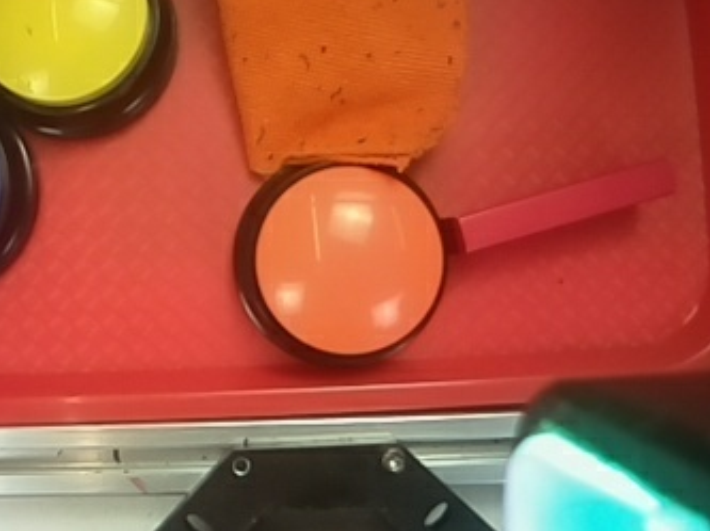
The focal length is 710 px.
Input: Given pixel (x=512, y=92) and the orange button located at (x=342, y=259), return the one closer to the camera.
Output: the orange button located at (x=342, y=259)
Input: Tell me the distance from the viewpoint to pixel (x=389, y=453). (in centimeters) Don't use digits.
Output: twenty-eight centimetres
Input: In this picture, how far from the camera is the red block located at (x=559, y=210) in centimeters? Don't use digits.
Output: twenty-nine centimetres
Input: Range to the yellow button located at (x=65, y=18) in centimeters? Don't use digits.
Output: twenty-five centimetres
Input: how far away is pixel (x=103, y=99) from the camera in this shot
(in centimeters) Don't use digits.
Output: twenty-six centimetres
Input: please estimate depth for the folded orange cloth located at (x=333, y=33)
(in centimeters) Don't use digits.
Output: twenty-seven centimetres
